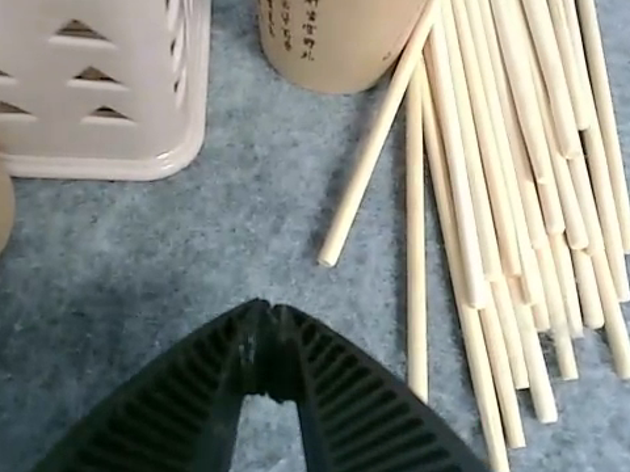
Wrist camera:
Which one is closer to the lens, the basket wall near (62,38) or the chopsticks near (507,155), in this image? It's the basket wall.
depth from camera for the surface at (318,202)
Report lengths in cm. I'd estimate 19 cm.
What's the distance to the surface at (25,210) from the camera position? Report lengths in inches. 7 in from the camera.
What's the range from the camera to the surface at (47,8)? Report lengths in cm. It's 12 cm away.
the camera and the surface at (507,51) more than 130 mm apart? Yes
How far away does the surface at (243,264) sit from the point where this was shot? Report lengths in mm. Looks like 174 mm.
